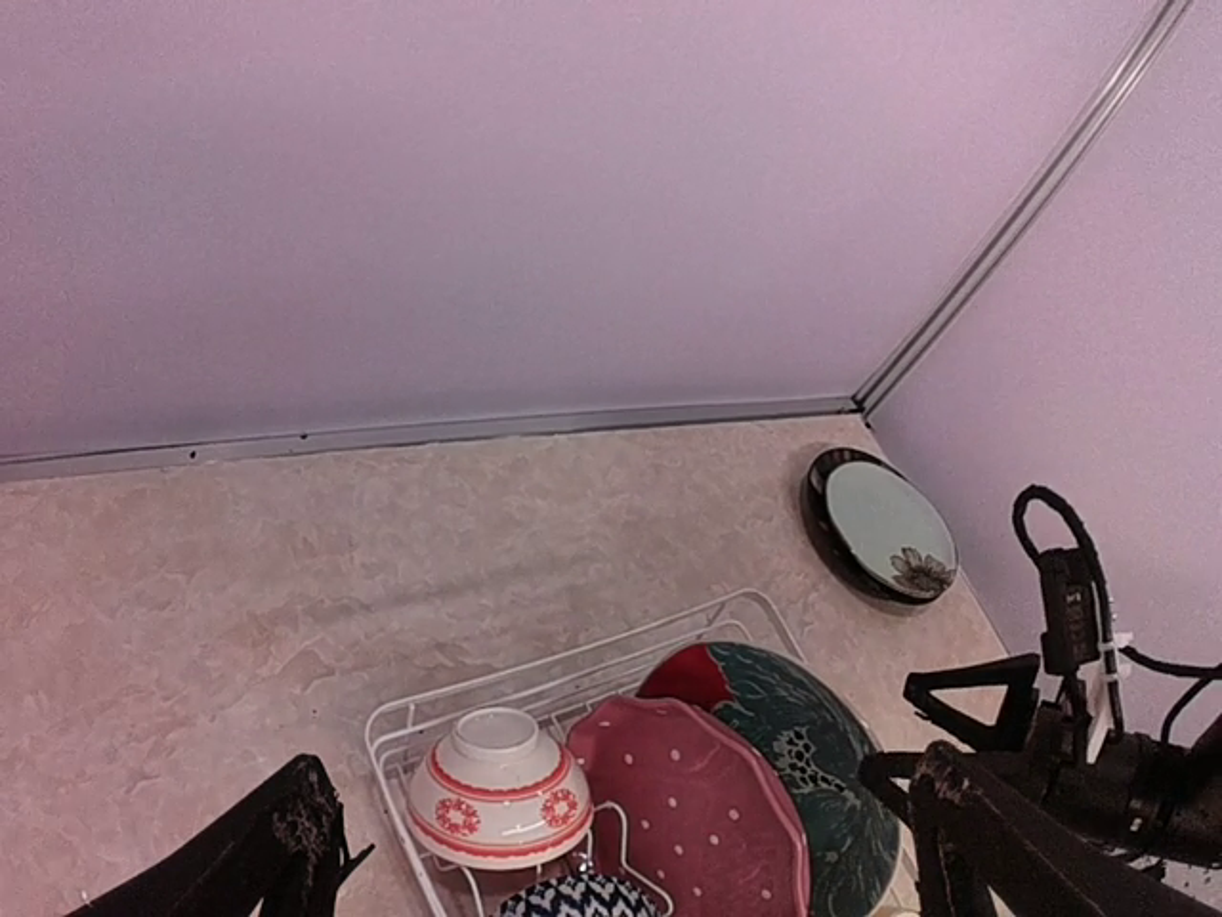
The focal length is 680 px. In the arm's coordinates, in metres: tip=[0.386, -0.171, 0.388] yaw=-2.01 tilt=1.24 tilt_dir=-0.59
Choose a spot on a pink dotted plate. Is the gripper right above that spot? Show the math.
Pink dotted plate: at (715, 826)
Spot straight below the gripper: (392, 914)
Offset right in the image ≈ 0.158 m
Offset up in the image ≈ 0.052 m
Image right, in the arm's axes = (cos(yaw), sin(yaw)) = (cos(-2.01), sin(-2.01)) = (-0.425, -0.905)
Image up, in the arm's axes = (-sin(yaw), cos(yaw)) = (0.905, -0.425)
Move = offset right × image right + offset up × image up = 0.158 × (-0.425, -0.905) + 0.052 × (0.905, -0.425) = (-0.020, -0.165) m
Target = tip + move = (0.386, -0.171) + (-0.020, -0.165) = (0.366, -0.336) m
Length of the move = √((-0.020)² + (-0.165)²) = 0.166 m
Lined up (within 0.02 m)? 0.166 ≥ 0.02, so no
